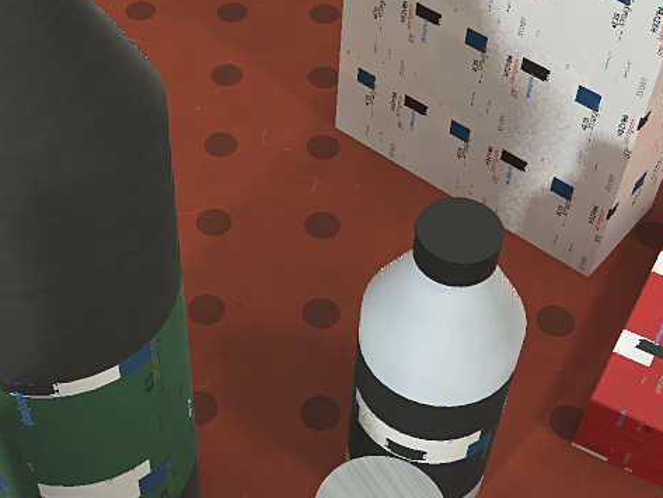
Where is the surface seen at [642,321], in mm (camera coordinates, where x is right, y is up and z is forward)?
(138, -33, 541)

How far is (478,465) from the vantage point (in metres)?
0.493

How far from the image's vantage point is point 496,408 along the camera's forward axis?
0.462 meters

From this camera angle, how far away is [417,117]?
615 millimetres

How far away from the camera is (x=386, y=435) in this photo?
470mm

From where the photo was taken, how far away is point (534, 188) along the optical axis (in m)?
0.591

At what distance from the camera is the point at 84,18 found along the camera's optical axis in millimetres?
309

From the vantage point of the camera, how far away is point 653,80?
19.83 inches

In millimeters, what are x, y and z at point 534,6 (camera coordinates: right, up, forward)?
(87, 105, 520)

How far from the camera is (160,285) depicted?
37.1cm

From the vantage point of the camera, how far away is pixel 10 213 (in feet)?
1.012
